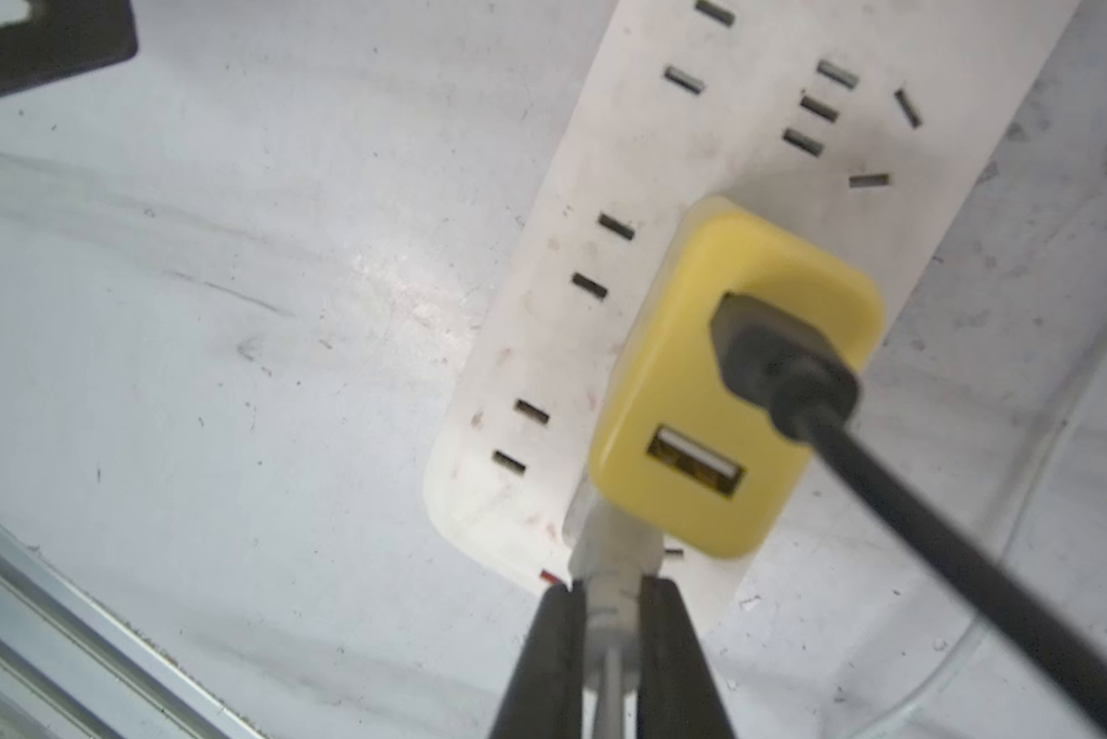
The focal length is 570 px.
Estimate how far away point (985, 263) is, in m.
0.134
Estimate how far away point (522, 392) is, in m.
0.150
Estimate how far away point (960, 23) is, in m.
0.122
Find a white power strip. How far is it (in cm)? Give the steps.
Pixel: (809, 79)
Endpoints: (607, 34), (944, 232)
Span in the image = sqrt((944 - 607)**2 + (232 - 34)**2) = 391 px
Physical span ~ 8.8 cm
Distance = focal length * physical span / span in the image = 570 * 8.8 / 391 = 12.8 cm
